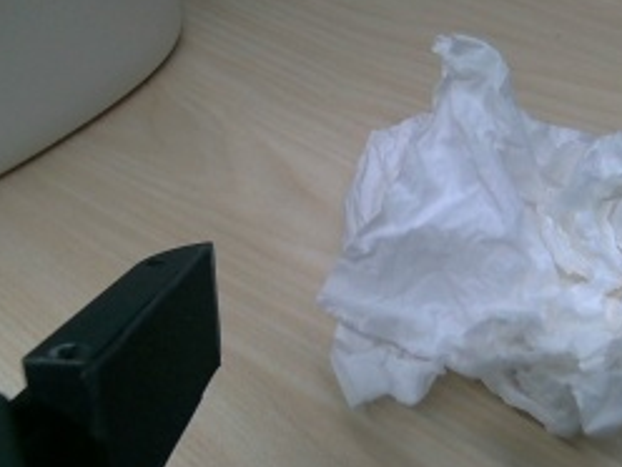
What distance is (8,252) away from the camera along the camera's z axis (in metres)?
0.20

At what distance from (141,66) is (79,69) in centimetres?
2.8

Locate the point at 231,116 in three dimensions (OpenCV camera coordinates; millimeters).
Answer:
(-32, -48, 230)

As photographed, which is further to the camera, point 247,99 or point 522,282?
point 247,99

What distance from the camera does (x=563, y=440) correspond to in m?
0.14

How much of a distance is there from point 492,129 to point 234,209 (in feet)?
0.32

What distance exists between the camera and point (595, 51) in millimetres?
231

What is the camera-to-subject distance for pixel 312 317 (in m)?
0.17

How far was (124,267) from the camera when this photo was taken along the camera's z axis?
193 mm

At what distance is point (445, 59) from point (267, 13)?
5.65 inches

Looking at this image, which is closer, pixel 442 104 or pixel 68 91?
pixel 442 104

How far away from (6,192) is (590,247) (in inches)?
8.13

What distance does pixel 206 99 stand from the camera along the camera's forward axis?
0.24m

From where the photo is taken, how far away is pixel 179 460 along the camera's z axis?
153 millimetres

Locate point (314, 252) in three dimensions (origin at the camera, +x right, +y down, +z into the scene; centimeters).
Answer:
(0.2, 0.6, 18.7)

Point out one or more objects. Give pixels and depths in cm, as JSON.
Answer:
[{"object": "crumpled white tissue", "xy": [558, 269], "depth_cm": 14.8}]

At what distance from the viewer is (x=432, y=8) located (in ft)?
0.86
